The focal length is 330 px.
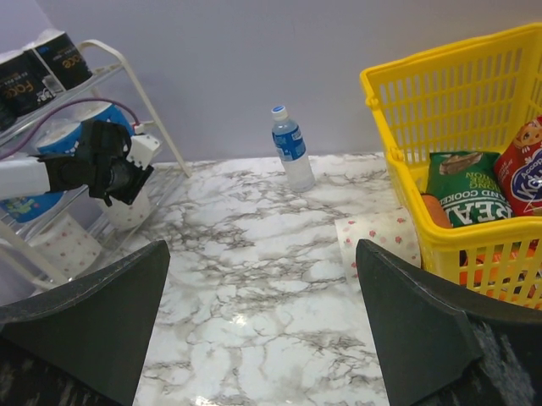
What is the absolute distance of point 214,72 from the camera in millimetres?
845

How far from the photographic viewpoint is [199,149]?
1.05 meters

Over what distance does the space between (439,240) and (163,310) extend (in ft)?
1.77

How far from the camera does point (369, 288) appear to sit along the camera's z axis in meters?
0.13

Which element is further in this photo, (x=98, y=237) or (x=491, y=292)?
(x=98, y=237)

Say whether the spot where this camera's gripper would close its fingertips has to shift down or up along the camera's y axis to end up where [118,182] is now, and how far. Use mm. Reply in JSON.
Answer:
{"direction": "up", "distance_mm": 64}

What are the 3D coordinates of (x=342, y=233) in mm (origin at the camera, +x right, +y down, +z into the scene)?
(109, 46, 524)

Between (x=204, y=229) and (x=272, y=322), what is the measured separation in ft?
1.06

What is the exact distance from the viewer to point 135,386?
0.11 m

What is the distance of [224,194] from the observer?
35.18 inches

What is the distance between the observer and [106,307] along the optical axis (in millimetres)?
95

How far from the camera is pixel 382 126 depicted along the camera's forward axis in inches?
18.83

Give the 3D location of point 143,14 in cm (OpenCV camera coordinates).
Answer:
(-31.7, -46.4, 80.2)

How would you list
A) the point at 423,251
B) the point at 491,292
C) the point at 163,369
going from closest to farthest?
the point at 491,292
the point at 423,251
the point at 163,369

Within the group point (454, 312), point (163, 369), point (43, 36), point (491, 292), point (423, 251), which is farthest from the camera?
point (43, 36)

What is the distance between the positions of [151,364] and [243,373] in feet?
0.58

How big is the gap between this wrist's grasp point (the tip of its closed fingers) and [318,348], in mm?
417

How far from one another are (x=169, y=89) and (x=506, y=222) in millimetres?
876

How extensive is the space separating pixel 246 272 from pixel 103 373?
57.9 cm

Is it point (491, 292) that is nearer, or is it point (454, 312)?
point (454, 312)

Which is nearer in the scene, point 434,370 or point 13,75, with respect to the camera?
point 434,370

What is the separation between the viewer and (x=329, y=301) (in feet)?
1.84

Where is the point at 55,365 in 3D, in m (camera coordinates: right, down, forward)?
(-0.048, 0.036, 0.073)

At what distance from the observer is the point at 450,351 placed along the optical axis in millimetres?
70

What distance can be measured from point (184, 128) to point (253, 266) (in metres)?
0.54

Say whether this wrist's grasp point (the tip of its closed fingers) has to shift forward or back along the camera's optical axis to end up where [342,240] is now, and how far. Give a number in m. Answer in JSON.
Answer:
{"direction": "forward", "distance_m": 0.369}

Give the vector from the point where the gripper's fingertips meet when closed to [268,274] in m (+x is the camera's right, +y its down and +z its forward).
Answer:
(-0.004, 0.115, 0.496)
